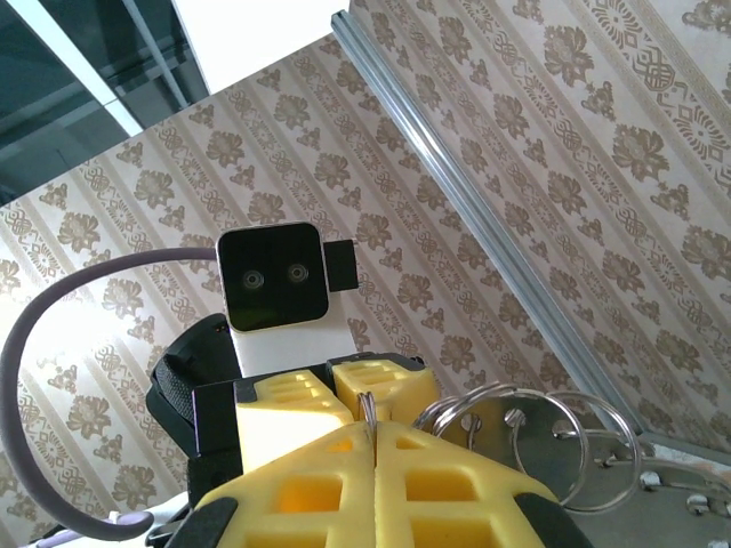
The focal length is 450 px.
(1) Measure how much further back the surface at [62, 111] is relative to the surface at [89, 391].
A: 11536 mm
B: 6451 mm
C: 2017 mm
D: 3607 mm
Solution: C
(2) Is the surface at [516, 219] further away from the camera than the surface at [705, 188]?
A: Yes
B: No
Solution: A
(3) please estimate depth for the surface at [355, 45]
A: 837 mm
B: 406 mm
C: 197 mm
Solution: A
(4) Tell me how far into the scene the surface at [667, 274] sits, measured from the camera.
A: 126 mm
B: 553 mm
C: 264 mm
Solution: B
